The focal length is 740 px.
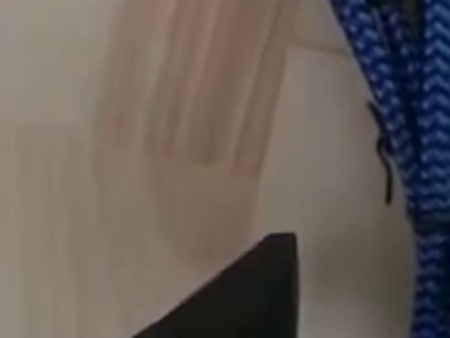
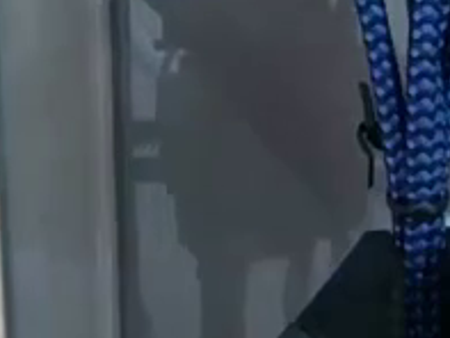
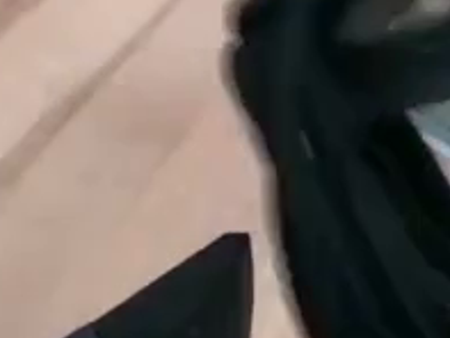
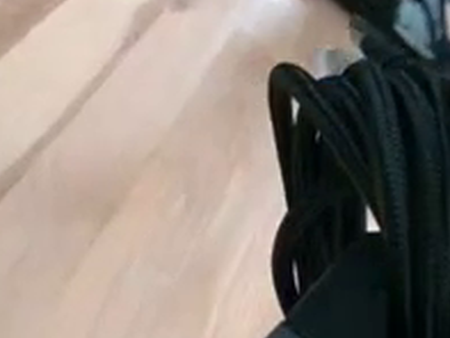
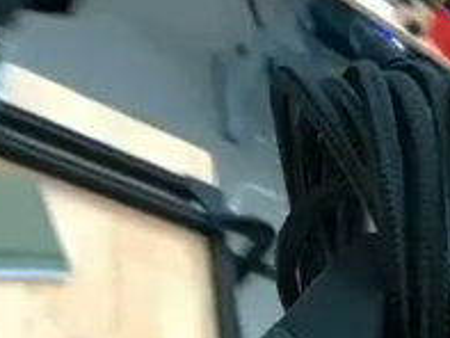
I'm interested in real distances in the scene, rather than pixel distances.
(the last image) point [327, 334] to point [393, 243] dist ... 0.02m
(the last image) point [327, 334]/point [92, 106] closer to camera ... point [327, 334]
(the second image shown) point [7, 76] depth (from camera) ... 0.15m
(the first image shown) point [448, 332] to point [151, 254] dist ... 0.05m
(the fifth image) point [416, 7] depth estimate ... 2.86m
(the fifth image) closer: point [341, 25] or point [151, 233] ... point [151, 233]
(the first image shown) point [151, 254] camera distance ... 0.12m
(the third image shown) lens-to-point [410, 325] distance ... 0.09m
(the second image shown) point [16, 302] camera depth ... 0.15m
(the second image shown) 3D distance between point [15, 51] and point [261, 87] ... 0.05m
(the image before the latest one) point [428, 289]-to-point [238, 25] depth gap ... 0.45m
